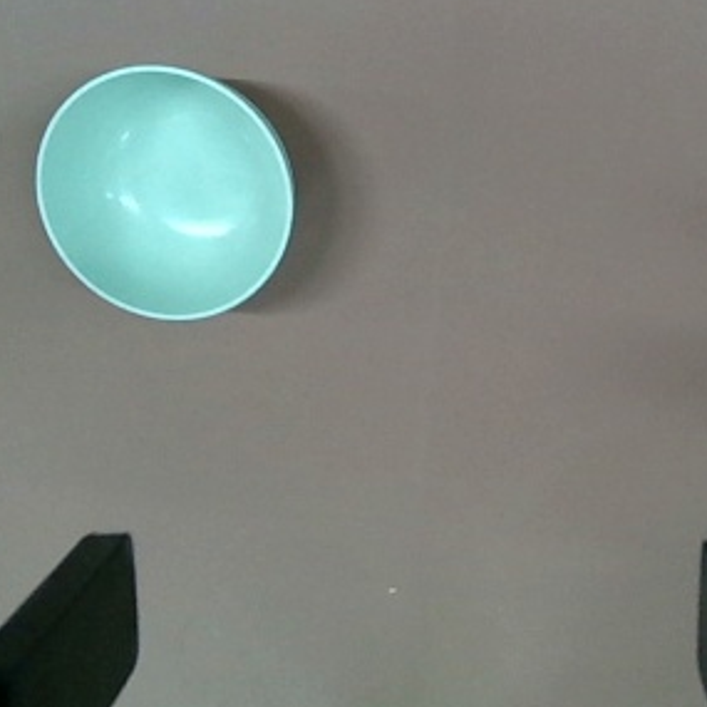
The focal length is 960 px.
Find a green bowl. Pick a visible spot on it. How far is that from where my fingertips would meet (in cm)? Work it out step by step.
Where the fingertips would meet: at (426, 562), depth ≈ 16.4 cm
Green bowl: at (167, 197), depth ≈ 54.5 cm
Ahead = object depth - fingertip depth = 54.5 - 16.4 = 38.1 cm
Right of the fingertips ≈ -17.2 cm
Down from the fingertips ≈ -6.8 cm
Total distance = √(ahead² + right² + down²) = √(38.1² + (-17.2)² + (-6.8)²) = 42.4 cm
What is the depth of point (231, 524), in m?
0.605
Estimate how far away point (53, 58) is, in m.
0.533
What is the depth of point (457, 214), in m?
0.542
